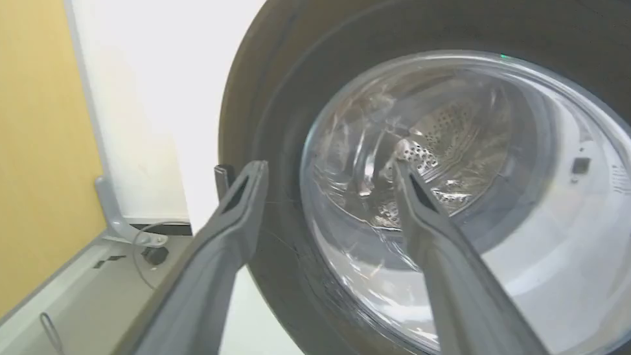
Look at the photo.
Estimate the true distance between point (462,127) and the door @ (506,217).
=> About 14.1 cm.
Estimate the true distance between point (137,252) and point (163,112).
=> About 46.1 cm.
Estimate the true distance between point (539,230) and point (28,92).
=> About 107.1 cm.
Estimate the true distance between point (559,215) and point (37,224).
=> About 109.1 cm.
Is the camera closer to point (37,224) than to the door @ (506,217)? Reply YES or NO.
=> NO.
